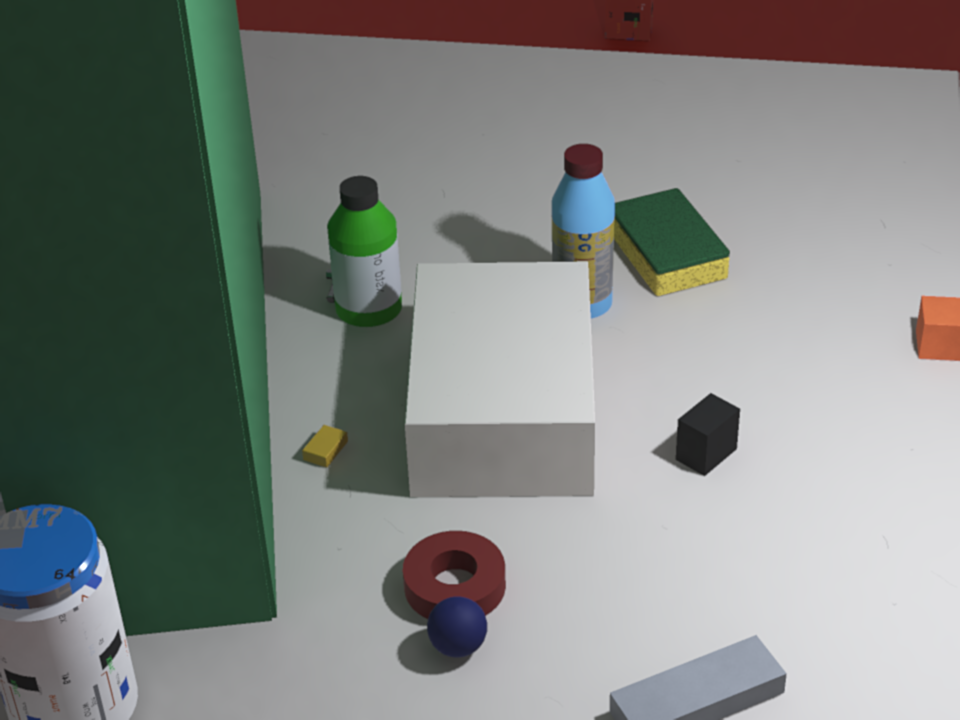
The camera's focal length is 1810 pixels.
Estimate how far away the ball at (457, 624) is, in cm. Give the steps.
Actual span ≈ 3.9 cm
Endpoints: (457, 596), (457, 656)
Apparent span = 656 − 596 = 60 px
Distance from the camera = focal length × actual span / apparent span = 1810 × 3.9 / 60 = 117.7 cm
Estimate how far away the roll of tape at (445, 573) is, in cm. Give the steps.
Actual span ≈ 6.9 cm
Endpoints: (403, 576), (504, 571)
Apparent span = √((504 − 403)² + (576 − 571)²) = 101 px
Distance from the camera = focal length × actual span / apparent span = 1810 × 6.9 / 101 = 123.7 cm
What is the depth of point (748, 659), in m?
1.164
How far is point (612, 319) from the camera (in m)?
1.467
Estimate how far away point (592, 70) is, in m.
1.766
